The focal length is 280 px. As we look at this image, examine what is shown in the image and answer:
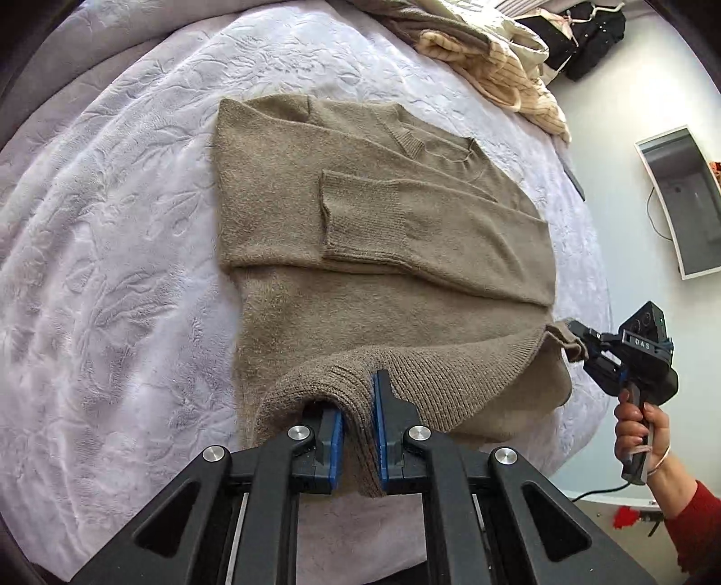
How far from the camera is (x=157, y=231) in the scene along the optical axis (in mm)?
149

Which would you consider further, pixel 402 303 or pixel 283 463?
pixel 402 303

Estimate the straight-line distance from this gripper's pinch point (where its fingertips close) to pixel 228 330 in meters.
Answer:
0.096

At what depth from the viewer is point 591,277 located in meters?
0.472

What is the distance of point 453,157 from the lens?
11.90 inches

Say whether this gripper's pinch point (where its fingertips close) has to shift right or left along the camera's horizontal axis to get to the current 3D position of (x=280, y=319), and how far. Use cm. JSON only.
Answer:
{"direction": "left", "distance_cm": 5.3}

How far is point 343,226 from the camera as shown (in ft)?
0.653

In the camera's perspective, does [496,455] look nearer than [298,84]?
Yes

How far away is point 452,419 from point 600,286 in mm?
664

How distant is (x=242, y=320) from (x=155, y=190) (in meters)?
0.122

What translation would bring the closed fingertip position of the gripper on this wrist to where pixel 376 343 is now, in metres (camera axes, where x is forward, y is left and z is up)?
(0.077, -0.011, 0.008)

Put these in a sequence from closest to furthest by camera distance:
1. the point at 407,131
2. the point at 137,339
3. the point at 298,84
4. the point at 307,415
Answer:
the point at 307,415, the point at 137,339, the point at 298,84, the point at 407,131

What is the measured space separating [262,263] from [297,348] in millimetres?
60

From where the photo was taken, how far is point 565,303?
15.46 inches

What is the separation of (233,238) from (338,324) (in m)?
0.094

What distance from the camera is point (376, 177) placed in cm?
23.5

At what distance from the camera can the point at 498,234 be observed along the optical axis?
0.295 meters

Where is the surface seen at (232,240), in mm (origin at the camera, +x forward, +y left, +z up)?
(163, 84, 43)

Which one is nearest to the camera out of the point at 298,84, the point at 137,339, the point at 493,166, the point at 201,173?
the point at 137,339

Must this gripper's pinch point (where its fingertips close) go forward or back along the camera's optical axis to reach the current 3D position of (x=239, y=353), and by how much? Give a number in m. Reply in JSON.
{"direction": "forward", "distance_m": 0.028}

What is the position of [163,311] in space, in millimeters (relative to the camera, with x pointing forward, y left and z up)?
(147, 129, -2)

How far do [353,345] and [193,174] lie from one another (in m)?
0.180

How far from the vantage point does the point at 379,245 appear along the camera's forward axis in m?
0.216

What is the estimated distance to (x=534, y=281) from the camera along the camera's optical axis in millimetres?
329

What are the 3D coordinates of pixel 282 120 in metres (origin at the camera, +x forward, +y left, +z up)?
(0.199, 0.071, 0.166)

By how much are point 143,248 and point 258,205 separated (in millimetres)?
88
